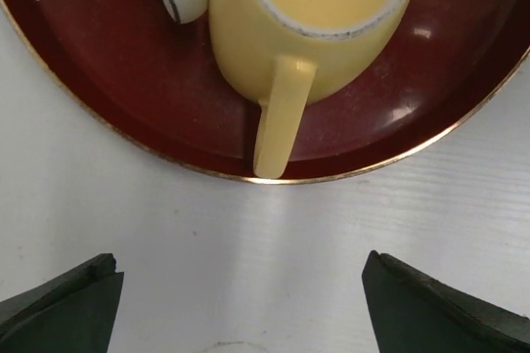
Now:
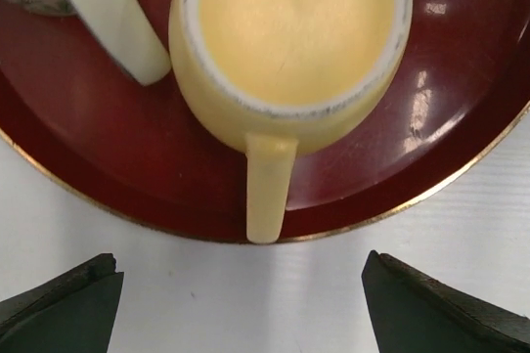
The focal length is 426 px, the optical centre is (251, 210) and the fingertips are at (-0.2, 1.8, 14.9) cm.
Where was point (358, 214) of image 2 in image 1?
[351, 165]
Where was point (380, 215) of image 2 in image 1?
[371, 166]
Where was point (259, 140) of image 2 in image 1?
[287, 61]
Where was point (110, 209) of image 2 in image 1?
[131, 139]
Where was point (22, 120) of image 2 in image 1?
[56, 54]
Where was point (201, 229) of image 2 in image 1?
[212, 166]
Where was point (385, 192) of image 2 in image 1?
[376, 150]
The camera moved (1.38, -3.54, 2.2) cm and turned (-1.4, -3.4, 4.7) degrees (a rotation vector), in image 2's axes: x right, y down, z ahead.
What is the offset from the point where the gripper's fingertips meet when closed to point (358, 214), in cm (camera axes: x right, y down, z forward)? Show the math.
Match in image 1: (351, 165)
Lens distortion: small
Without the rotation = (351, 165) rotated by (1.4, 3.4, -4.7) degrees = (374, 144)
Shift in y = 144 − 214 = -70 px
Pixels from centre = 144 − 210 = -66 px
Depth = (focal length × move down − pixels from centre × move ahead) / shift = (426 × (-3.54) − (-66) × 2.2) / (-70) = (-1508.04 − (-145.2)) / (-70) = -1362.84 / (-70) = 19.5 cm
Right of the camera = (x − centre x) × depth / focal length = (358 − 251) × 19.5 / 426 = 4.9 cm
Down from the camera = (y − centre y) × depth / focal length = (214 − 210) × 19.5 / 426 = 0.2 cm
Offset = (right, down, depth) − fingertips = (4.9, 0.2, 19.5) − (-0.2, 1.8, 14.9) = (5.1, -1.6, 4.6) cm
Between the fingers? no
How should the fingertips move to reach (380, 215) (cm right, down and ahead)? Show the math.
Match in image 1: (371, 166)
Lens distortion: small
Without the rotation = (371, 166) rotated by (1.4, 3.4, -4.7) degrees = (395, 144)
Shift in y = 144 − 215 = -71 px
Pixels from centre = 144 − 210 = -66 px
Depth = (focal length × move down − pixels from centre × move ahead) / shift = (426 × (-3.54) − (-66) × 2.2) / (-71) = (-1508.04 − (-145.2)) / (-71) = -1362.84 / (-71) = 19.2 cm
Right of the camera = (x − centre x) × depth / focal length = (380 − 251) × 19.2 / 426 = 5.8 cm
Down from the camera = (y − centre y) × depth / focal length = (215 − 210) × 19.2 / 426 = 0.2 cm
Offset = (right, down, depth) − fingertips = (5.8, 0.2, 19.2) − (-0.2, 1.8, 14.9) = (6.0, -1.6, 4.3) cm
Between the fingers? no
